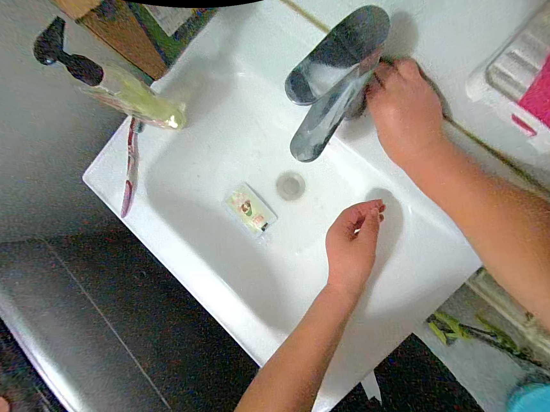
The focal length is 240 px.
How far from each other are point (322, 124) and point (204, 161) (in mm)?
304

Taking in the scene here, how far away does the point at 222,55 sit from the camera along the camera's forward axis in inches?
17.38

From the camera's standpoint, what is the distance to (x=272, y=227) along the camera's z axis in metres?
0.511

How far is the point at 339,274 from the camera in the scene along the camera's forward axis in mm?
311

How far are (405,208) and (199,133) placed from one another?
1.325 ft

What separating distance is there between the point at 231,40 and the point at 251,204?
11.93 inches

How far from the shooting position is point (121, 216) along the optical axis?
45.2 centimetres

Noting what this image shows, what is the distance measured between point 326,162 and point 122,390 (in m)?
0.531

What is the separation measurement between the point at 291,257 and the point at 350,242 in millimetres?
191

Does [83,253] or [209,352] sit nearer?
[83,253]

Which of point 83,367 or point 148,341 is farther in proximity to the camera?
point 148,341

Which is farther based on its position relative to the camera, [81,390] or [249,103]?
[249,103]

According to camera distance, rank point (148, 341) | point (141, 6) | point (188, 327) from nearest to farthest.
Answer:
point (141, 6) < point (148, 341) < point (188, 327)

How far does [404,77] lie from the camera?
0.293 metres

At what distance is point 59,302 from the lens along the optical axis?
36.7 centimetres

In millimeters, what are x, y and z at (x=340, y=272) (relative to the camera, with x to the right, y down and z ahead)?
(85, 85, 312)

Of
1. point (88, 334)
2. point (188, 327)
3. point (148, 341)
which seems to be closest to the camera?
point (88, 334)

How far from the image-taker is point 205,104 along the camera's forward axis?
0.477m

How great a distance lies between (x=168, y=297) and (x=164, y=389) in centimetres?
15.6

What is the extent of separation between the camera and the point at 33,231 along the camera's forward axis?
32.1 cm

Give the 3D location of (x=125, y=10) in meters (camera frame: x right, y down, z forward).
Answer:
(-0.209, -0.273, 0.339)

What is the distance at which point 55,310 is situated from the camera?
14.13 inches

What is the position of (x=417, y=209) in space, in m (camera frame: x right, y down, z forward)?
(0.222, 0.005, 0.377)
